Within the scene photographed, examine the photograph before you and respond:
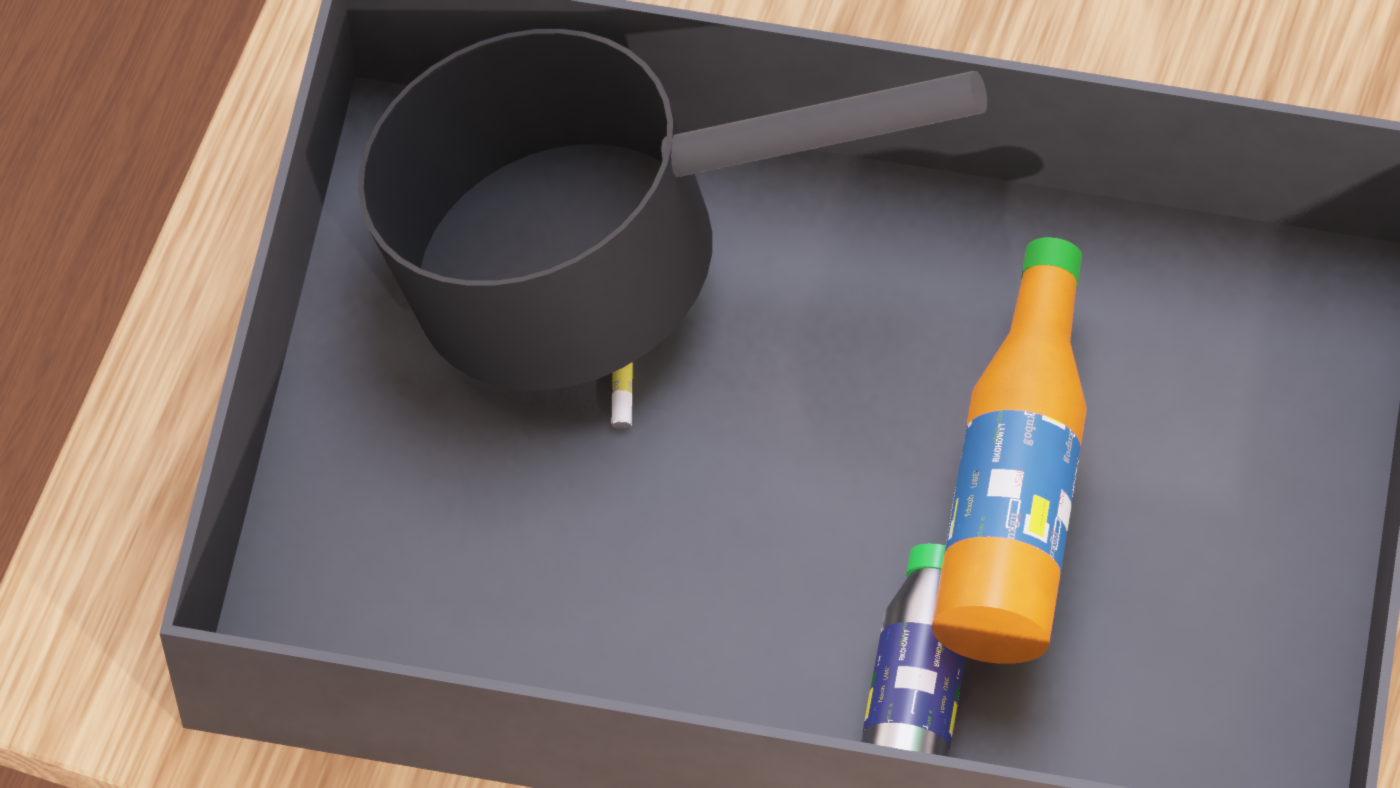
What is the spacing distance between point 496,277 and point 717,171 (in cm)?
14.2

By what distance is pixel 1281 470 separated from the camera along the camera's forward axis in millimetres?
2527

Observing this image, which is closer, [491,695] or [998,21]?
[491,695]

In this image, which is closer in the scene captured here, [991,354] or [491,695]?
[491,695]

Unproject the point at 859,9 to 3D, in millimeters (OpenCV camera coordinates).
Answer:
(89, -214, 2660)

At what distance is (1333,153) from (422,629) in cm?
54.0

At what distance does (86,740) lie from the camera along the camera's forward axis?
8.076 feet

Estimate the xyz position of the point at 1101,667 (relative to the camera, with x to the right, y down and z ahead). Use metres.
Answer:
(0.208, 0.142, 2.476)

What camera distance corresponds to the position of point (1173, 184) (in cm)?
257.8

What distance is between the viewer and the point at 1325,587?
2.497m

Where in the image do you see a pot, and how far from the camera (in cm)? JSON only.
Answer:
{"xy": [559, 182], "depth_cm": 258.6}

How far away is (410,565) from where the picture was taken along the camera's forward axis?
8.211ft

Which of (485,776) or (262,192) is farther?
(262,192)

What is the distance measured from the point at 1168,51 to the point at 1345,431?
0.822ft

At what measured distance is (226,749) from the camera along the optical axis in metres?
2.459

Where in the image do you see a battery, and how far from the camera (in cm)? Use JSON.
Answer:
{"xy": [622, 397], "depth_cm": 253.5}

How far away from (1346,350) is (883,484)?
0.858 feet

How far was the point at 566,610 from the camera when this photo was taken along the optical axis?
2491mm

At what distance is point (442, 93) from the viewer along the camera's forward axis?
2545mm
